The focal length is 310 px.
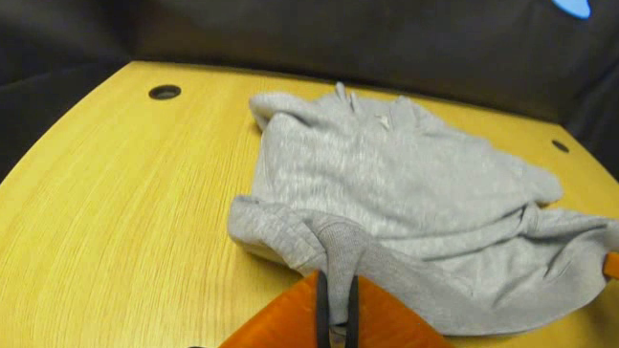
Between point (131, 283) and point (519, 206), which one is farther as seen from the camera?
point (519, 206)

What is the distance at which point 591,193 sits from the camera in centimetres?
39.6

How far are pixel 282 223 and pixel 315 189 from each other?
0.298ft

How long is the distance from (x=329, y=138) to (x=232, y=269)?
0.177 meters

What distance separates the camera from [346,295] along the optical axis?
127mm

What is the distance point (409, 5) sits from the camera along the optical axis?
1.412ft

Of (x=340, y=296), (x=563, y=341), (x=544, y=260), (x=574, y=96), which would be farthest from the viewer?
(x=574, y=96)

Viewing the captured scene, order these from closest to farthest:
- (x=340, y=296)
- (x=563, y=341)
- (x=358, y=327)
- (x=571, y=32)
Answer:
1. (x=358, y=327)
2. (x=340, y=296)
3. (x=563, y=341)
4. (x=571, y=32)

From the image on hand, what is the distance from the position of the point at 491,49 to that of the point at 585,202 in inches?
15.14

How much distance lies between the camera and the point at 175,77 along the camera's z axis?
1.541 ft

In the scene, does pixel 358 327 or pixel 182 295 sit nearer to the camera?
pixel 358 327

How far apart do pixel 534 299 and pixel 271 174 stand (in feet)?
0.859

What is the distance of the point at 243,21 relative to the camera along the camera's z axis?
44.8 centimetres

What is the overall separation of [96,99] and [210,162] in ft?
0.875

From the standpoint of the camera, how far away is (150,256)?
20.8 cm

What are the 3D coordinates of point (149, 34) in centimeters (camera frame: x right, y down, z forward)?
(-29.9, -27.5, 44.7)

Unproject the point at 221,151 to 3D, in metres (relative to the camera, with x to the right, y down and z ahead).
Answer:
(-0.098, -0.027, 0.329)

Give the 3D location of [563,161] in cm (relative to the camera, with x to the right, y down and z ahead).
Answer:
(53.3, -2.0, 48.2)

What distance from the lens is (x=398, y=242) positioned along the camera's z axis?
232 millimetres

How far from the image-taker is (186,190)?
10.68 inches

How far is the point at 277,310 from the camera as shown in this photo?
4.23 inches

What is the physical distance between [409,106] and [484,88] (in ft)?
0.748

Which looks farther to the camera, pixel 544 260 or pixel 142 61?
pixel 142 61
